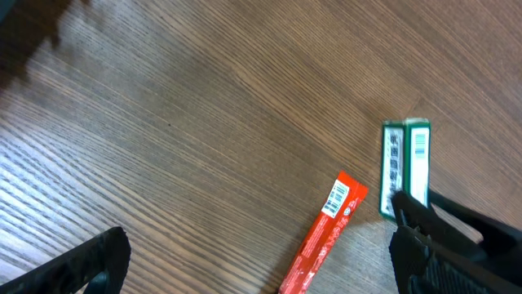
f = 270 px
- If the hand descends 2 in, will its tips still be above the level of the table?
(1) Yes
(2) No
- 1
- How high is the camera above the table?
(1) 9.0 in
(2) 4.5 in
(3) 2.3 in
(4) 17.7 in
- 1
